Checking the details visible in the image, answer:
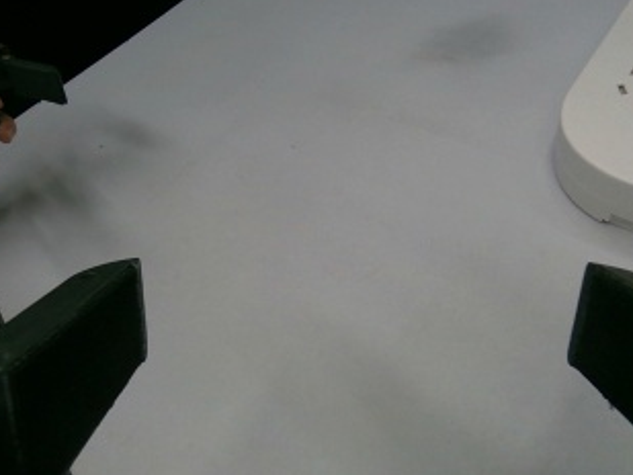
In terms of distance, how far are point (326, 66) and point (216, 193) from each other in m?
0.14

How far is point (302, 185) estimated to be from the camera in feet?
0.89

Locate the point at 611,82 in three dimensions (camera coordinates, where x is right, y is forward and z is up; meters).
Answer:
(0.132, 0.200, 0.069)

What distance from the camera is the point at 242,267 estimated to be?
24.8 centimetres

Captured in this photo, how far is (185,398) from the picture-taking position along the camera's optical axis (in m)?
0.21

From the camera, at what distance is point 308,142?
0.30 metres

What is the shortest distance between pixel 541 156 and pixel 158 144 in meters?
0.28

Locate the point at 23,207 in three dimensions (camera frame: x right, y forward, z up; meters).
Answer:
(-0.249, 0.372, 0.025)

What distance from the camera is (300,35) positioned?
0.39m

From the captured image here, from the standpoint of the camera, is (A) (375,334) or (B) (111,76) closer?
(A) (375,334)

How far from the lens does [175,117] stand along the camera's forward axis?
38.0 cm

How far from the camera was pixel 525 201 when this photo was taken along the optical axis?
21.2 centimetres

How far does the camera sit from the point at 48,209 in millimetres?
356

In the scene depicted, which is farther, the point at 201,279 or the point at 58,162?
the point at 58,162

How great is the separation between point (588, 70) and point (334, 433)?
0.20 metres

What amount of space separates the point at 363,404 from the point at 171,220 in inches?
7.16

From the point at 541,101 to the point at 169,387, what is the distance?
0.816 ft

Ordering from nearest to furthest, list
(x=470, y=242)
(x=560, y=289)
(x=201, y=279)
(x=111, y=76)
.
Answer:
1. (x=560, y=289)
2. (x=470, y=242)
3. (x=201, y=279)
4. (x=111, y=76)

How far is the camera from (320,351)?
0.658 feet

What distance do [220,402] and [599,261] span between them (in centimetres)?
17.3

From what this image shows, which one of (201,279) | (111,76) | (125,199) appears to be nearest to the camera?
(201,279)

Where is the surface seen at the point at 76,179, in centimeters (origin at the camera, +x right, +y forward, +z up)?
(-20.2, 37.0, 4.9)

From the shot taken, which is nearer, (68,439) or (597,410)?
(68,439)
